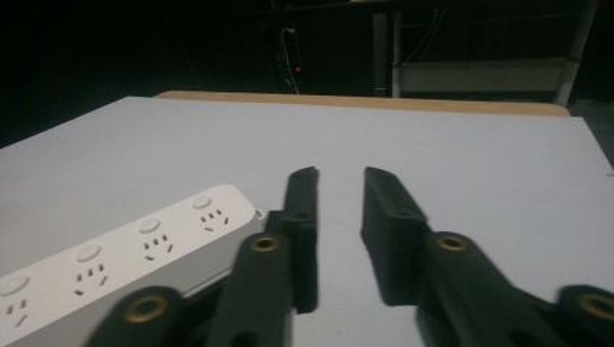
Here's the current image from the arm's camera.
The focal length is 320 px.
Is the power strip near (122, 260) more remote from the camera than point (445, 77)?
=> no
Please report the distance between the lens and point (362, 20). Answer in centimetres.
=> 196.1 cm
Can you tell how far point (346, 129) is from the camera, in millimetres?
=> 429 mm
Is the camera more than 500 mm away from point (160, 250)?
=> no
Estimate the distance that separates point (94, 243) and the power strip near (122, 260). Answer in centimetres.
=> 3.9 cm
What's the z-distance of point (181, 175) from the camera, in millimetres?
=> 370 mm
